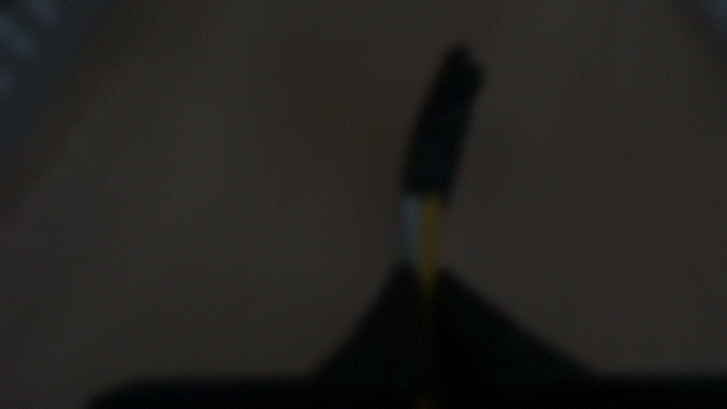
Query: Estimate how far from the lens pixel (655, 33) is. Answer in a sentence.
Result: Along the camera's viewing axis, pixel (655, 33) is 15.7 centimeters out.
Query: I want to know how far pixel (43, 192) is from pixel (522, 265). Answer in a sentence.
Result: Going straight from pixel (43, 192) to pixel (522, 265) covers 15.7 centimeters.
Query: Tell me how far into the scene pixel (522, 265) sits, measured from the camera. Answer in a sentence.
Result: The distance between the lens and pixel (522, 265) is 12.8 centimeters.
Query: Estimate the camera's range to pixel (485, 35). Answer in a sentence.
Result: The camera is separated from pixel (485, 35) by 16.2 centimeters.
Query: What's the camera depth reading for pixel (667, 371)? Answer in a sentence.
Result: The scene depth at pixel (667, 371) is 11.3 centimeters.
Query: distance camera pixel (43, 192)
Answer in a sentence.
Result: From where the picture was taken, pixel (43, 192) is about 14.8 centimeters away.
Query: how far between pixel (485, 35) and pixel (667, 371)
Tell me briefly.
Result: Straight-line distance, pixel (485, 35) to pixel (667, 371): 12.7 centimeters.
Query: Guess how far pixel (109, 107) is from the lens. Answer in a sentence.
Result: The image puts pixel (109, 107) at a depth of 15.9 centimeters.
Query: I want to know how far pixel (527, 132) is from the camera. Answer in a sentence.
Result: The distance from the camera to pixel (527, 132) is 14.5 centimeters.
